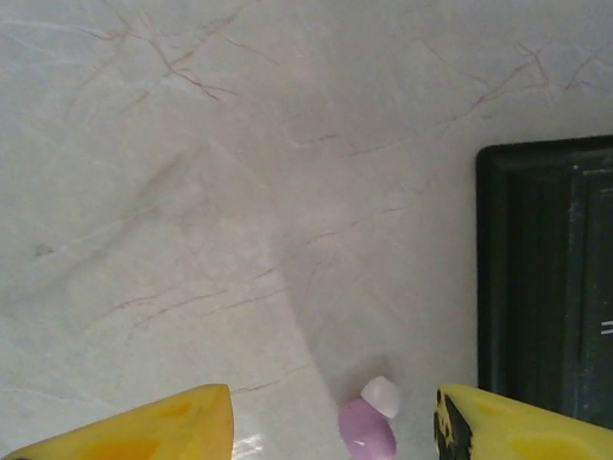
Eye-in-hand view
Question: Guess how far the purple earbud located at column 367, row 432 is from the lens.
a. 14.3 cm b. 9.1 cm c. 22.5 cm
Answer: a. 14.3 cm

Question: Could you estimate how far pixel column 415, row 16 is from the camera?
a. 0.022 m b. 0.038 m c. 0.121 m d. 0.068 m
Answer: c. 0.121 m

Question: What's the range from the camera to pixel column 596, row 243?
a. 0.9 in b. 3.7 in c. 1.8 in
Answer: b. 3.7 in

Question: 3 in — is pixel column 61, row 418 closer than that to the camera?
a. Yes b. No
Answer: b. No

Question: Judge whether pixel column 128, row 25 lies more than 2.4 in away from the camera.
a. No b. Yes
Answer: b. Yes

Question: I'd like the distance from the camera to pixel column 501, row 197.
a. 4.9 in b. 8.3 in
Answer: a. 4.9 in

